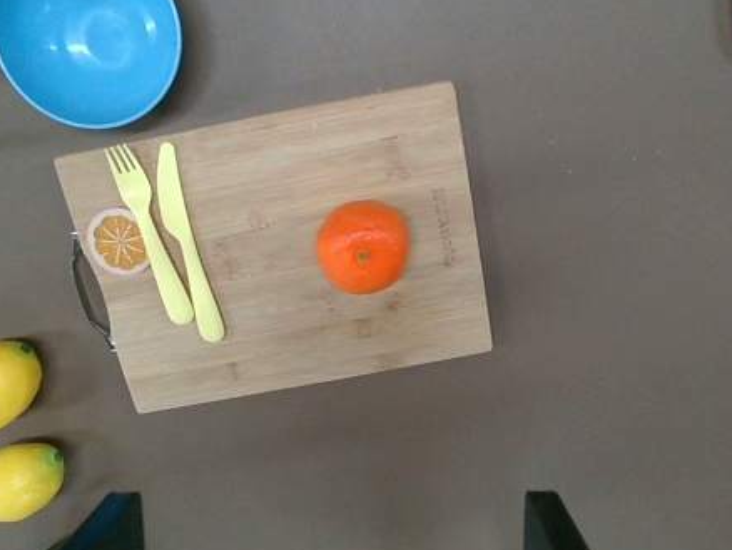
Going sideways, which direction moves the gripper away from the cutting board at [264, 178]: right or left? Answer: right
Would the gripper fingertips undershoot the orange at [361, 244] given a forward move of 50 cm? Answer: nope
